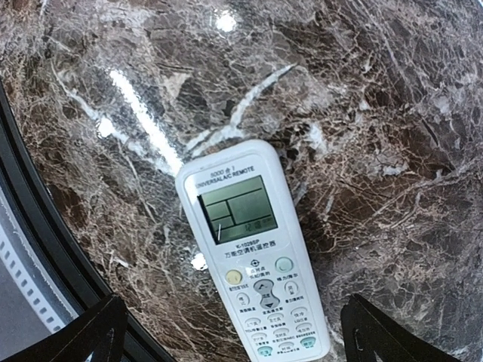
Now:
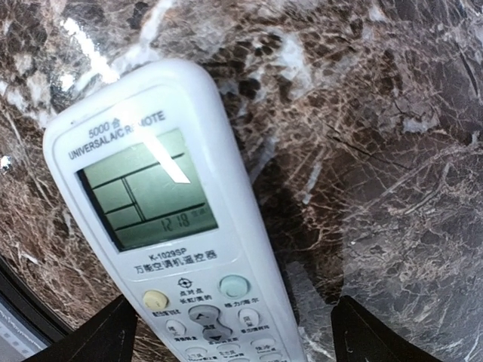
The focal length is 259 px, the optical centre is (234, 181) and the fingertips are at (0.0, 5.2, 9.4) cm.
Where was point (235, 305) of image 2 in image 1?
[283, 279]
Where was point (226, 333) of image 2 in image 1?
[275, 302]
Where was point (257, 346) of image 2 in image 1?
[295, 313]
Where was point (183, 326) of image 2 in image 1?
[248, 297]
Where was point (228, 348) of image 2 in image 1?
[275, 316]
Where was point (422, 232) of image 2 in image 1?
[406, 242]
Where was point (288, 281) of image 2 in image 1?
[315, 275]
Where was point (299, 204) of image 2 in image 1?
[321, 221]
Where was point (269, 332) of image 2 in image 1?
[303, 302]
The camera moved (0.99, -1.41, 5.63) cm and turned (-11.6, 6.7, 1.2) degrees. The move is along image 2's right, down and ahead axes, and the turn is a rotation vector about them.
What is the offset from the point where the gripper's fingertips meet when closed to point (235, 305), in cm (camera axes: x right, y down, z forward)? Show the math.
Same point in image 1: (283, 279)
Lens distortion: significant, but it mostly cancels in the depth
Corrected for the turn = (283, 279) rotated by (11.6, -6.7, -1.2) degrees = (252, 221)
Parallax in y = 221 - 305 = -84 px
Pixels from centre = 221 - 181 = 40 px
Depth = (focal length × move down - pixels from centre × move ahead) / parallax = (259 × (-1.41) - 40 × 5.63) / (-84) = (-365.19 - 225.2) / (-84) = -590.39 / (-84) = 7.0 cm
Right of the camera ≈ 0.0 cm
Down from the camera ≈ 3.6 cm
Offset = (right, down, depth) - fingertips = (0.0, 3.6, 7.0) - (0.0, 5.2, 9.4) = (0.0, -1.6, -2.4) cm
Between the fingers? no
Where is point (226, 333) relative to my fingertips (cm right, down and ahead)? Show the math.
Same point in image 1: (275, 302)
Lens distortion: significant, but it mostly cancels in the depth
Corrected for the turn = (275, 302) rotated by (11.6, -6.7, -1.2) degrees = (244, 241)
Parallax in y = 241 - 333 = -92 px
Pixels from centre = 241 - 181 = 60 px
Depth = (focal length × move down - pixels from centre × move ahead) / parallax = (259 × (-1.41) - 60 × 5.63) / (-92) = (-365.19 - 337.8) / (-92) = -702.99 / (-92) = 7.6 cm
Right of the camera ≈ -0.3 cm
Down from the camera ≈ 5.1 cm
Offset = (right, down, depth) - fingertips = (-0.3, 5.1, 7.6) - (0.0, 5.2, 9.4) = (-0.3, -0.1, -1.8) cm
Between the fingers? yes
